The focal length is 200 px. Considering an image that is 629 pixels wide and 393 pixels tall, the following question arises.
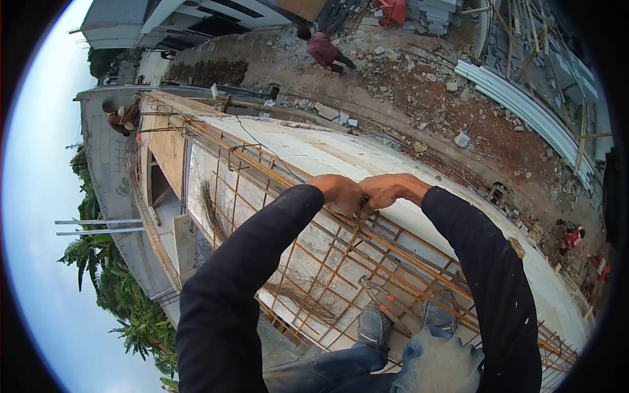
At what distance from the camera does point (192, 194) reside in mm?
1004

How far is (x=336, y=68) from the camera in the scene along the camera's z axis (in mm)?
3960

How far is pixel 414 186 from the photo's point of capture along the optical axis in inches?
11.93

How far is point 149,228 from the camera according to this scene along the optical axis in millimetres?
2027

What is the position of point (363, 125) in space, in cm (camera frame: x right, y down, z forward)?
(110.8, -158.3, 405.4)

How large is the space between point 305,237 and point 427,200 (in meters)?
0.38

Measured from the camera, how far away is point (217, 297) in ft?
0.59

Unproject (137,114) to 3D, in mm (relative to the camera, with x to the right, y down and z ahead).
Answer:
(-3006, -1456, 2242)

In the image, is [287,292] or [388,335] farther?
[287,292]

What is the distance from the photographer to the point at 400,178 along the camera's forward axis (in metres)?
0.33

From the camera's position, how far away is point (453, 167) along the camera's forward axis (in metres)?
3.20

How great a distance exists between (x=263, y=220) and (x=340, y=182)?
0.13 meters

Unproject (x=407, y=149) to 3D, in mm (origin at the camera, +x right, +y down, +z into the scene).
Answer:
(1932, -998, 3693)

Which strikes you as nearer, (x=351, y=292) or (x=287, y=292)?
(x=351, y=292)

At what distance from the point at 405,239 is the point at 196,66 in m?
11.13

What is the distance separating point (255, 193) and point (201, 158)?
432 mm

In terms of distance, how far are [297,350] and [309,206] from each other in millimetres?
3313

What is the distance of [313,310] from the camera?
597mm

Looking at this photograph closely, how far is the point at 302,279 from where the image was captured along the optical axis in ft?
1.96

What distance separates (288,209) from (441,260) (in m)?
0.37
